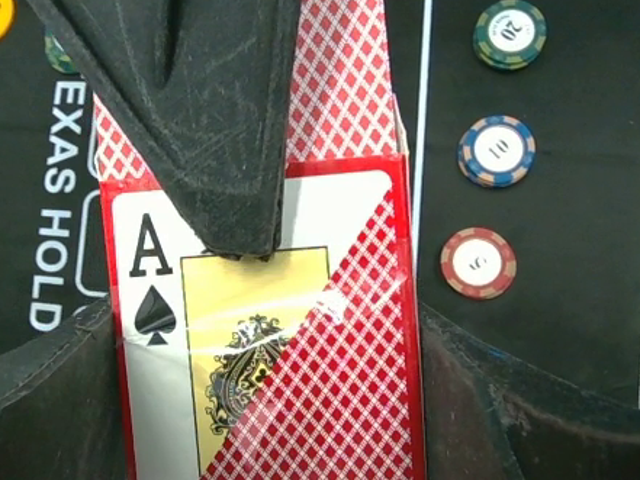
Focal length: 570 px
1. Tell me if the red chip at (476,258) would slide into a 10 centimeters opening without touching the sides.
Yes.
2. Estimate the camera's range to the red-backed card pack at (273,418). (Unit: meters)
Roughly 0.116 meters.
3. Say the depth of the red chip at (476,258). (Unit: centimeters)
Roughly 32.7 centimeters.
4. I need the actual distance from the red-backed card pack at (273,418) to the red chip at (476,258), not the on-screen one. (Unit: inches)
Roughly 9.6 inches.
